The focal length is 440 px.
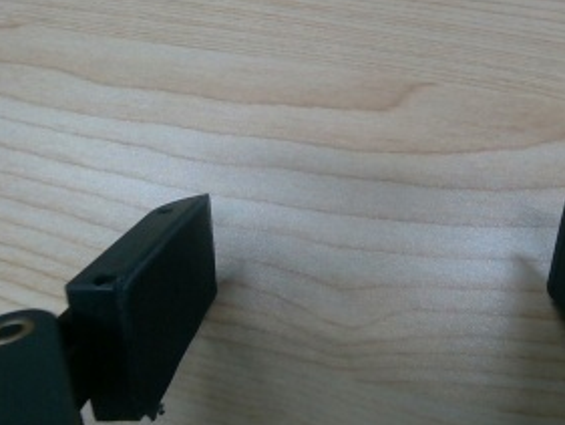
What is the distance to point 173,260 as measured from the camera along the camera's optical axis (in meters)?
0.086

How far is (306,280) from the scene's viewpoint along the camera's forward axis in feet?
0.464

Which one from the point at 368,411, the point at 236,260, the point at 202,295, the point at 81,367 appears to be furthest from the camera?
the point at 236,260

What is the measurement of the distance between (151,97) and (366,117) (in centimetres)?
8.4

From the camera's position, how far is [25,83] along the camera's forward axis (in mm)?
189

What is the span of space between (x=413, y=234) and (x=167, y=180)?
0.088 m

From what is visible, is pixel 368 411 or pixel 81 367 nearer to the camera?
pixel 81 367

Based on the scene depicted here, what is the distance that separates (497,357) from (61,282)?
140mm

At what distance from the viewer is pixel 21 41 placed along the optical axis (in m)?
0.199

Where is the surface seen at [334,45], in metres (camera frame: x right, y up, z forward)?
(0.022, 0.069, 0.177)

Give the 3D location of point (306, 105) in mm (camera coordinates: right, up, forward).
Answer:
(10, 41, 167)

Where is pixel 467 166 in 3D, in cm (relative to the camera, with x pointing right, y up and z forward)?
(6.6, 1.6, 14.8)

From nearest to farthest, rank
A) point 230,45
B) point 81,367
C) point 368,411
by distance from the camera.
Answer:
point 81,367
point 368,411
point 230,45

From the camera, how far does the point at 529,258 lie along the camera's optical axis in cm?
13.3

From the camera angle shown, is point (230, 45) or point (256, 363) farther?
point (230, 45)

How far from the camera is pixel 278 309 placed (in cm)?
13.9

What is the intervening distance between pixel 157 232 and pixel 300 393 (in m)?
0.072

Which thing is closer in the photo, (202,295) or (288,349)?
(202,295)

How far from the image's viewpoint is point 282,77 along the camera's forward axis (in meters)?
0.174

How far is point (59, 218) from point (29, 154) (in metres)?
0.032

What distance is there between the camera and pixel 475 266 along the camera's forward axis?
13.5cm

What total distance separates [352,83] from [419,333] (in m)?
0.096

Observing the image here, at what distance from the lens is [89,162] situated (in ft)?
0.558
